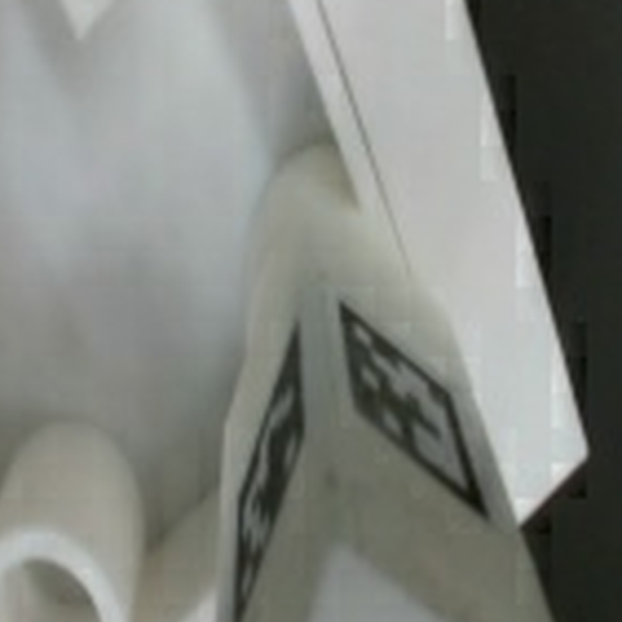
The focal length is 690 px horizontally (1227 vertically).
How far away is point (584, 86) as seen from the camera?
15.6 cm

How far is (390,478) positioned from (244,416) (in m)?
0.045

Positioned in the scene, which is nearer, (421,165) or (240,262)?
(421,165)

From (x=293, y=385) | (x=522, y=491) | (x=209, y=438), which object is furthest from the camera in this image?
(x=209, y=438)

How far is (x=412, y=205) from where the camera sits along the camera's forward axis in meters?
0.129

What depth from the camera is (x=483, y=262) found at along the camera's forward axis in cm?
13.2

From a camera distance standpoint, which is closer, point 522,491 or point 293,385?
point 293,385

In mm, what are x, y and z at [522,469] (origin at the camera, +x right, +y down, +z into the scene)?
(44, 18, 143)

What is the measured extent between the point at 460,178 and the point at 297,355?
4.5 cm

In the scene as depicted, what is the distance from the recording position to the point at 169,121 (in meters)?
0.152

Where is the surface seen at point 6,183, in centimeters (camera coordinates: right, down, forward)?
(-6.6, -1.6, 15.3)

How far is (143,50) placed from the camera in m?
0.148

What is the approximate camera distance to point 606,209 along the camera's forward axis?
0.163 m

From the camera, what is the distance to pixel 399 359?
0.106 metres

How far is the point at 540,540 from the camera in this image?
182mm

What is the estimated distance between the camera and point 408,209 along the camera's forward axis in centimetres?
12.9

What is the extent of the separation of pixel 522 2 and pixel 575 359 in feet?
0.171

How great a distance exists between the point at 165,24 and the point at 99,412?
55 mm

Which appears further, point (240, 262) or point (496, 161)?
point (240, 262)

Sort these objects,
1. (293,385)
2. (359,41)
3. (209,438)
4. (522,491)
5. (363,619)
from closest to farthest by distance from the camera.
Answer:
1. (363,619)
2. (293,385)
3. (359,41)
4. (522,491)
5. (209,438)

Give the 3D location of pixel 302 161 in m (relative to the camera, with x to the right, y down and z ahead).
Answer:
(-0.002, -0.018, 0.150)

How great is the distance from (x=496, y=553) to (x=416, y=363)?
0.027 m

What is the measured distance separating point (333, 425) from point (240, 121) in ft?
0.262
